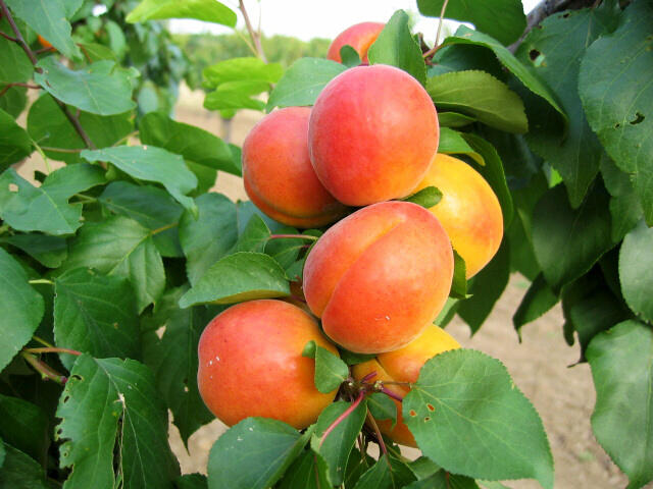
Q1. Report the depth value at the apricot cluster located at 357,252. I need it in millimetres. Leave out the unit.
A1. 269

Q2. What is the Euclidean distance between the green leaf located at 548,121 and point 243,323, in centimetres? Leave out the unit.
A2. 15.3

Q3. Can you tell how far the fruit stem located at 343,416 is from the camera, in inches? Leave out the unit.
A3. 10.6

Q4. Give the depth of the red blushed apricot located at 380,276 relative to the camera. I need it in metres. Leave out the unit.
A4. 0.263

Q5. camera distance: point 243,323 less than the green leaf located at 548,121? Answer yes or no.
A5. Yes

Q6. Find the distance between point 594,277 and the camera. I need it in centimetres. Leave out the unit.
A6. 41.4

